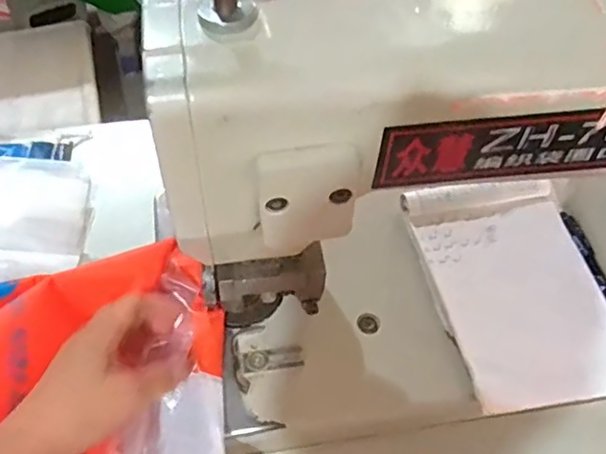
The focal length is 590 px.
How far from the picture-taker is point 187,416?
39.5 centimetres

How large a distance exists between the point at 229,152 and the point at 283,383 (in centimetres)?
20.8

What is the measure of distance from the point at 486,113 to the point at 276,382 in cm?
24.2

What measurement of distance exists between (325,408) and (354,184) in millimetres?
191

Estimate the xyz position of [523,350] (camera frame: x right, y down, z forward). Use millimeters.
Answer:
(166, 93, 448)

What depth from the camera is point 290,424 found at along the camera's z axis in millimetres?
414

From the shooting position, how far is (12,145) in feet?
1.985

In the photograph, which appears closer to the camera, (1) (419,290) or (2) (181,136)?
(2) (181,136)

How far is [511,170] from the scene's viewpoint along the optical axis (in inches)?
12.96

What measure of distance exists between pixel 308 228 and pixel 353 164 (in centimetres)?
4.5

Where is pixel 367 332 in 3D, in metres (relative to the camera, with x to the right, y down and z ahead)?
(0.050, 0.082, 0.457)

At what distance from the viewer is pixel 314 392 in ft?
1.396

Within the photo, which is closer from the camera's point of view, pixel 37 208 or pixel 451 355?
pixel 451 355

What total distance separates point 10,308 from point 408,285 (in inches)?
11.62

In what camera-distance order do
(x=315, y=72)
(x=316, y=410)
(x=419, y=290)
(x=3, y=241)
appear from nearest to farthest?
(x=315, y=72)
(x=316, y=410)
(x=419, y=290)
(x=3, y=241)

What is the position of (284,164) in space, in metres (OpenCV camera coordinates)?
(-0.009, -0.031, 0.290)

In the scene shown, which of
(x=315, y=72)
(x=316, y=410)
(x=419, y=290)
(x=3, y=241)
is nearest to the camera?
(x=315, y=72)

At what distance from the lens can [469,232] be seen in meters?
0.507

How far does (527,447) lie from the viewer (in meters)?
0.453

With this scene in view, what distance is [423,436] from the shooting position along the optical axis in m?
0.445

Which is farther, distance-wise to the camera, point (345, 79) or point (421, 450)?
point (421, 450)

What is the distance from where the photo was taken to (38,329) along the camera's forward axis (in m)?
0.382

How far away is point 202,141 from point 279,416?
0.225 metres
